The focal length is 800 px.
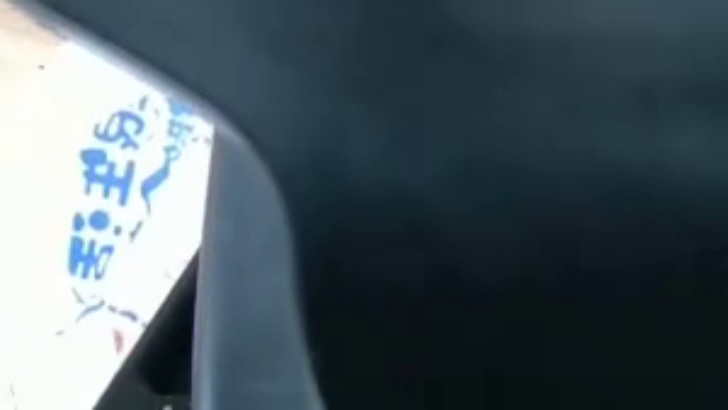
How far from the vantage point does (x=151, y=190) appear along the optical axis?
37.2 cm

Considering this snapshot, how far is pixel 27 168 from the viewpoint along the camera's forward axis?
327mm

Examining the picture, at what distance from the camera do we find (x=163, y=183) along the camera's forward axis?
37.9 cm

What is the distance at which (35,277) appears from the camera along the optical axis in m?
0.330

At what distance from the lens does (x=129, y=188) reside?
1.191 feet

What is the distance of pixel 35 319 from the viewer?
13.42 inches
